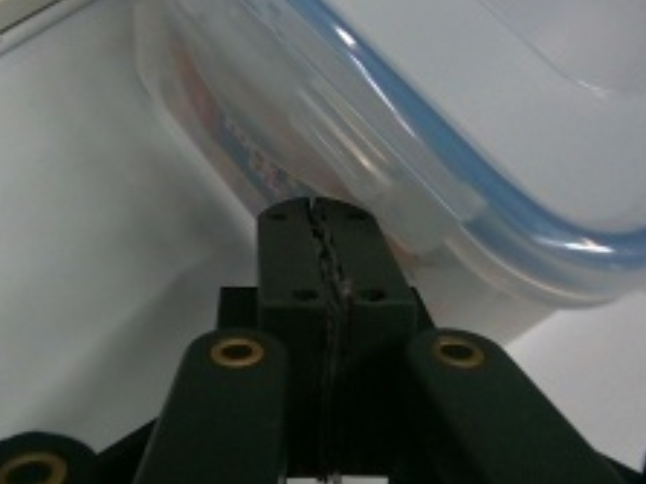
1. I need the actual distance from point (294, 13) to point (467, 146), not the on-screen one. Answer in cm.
About 3.1 cm apart.
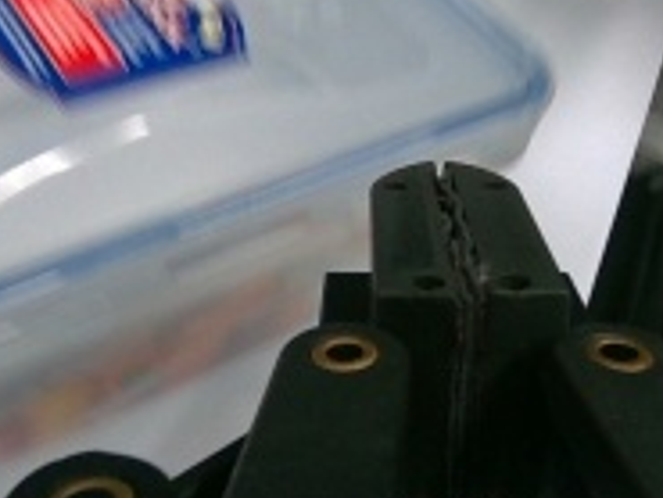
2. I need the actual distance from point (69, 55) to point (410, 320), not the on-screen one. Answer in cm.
About 11.9 cm apart.
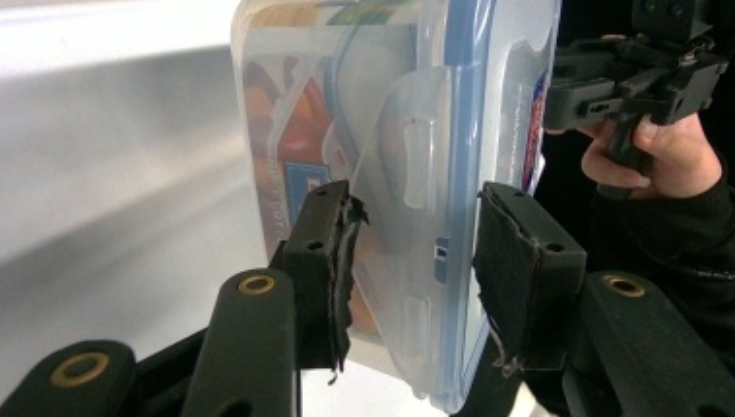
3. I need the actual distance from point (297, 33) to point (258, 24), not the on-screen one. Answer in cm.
About 1.7 cm apart.
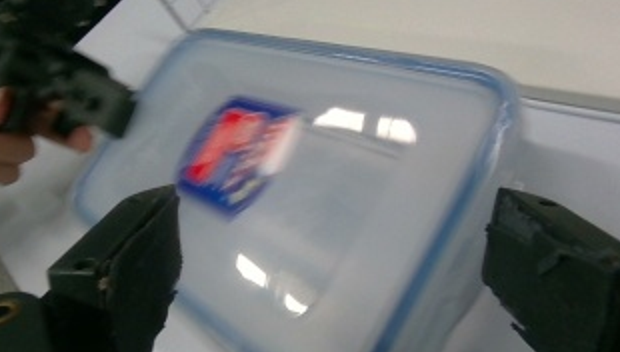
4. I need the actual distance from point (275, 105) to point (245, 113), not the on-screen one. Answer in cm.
About 1.5 cm apart.
